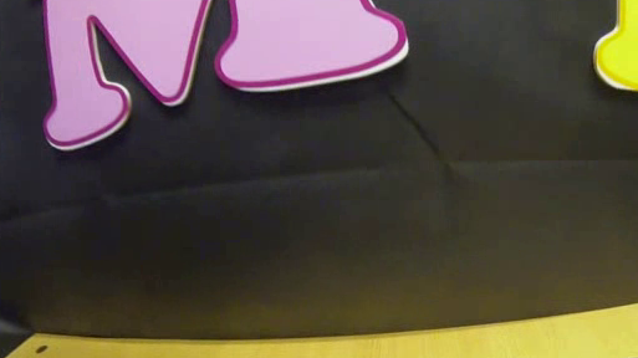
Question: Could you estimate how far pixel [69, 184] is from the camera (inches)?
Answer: 15.1

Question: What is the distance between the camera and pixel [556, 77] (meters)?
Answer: 0.279

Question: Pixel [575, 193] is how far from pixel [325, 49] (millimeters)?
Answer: 264

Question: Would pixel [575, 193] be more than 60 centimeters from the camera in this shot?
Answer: no

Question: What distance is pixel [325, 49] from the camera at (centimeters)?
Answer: 30.0

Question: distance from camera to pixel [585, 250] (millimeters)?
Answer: 340

